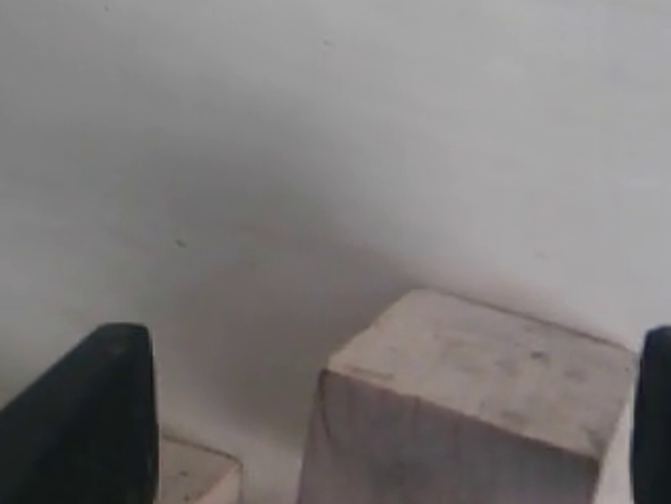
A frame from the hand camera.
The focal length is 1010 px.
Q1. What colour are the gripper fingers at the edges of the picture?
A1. The gripper fingers are black.

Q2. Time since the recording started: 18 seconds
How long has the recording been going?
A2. The recording has been going for 18 seconds.

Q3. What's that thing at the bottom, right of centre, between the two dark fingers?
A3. A worn, wooden-looking block

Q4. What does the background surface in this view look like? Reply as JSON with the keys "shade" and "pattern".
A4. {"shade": "light grey or white", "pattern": "mostly plain with a few small specks"}

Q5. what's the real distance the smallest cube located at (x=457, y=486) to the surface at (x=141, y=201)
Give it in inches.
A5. Around 3.4 inches.

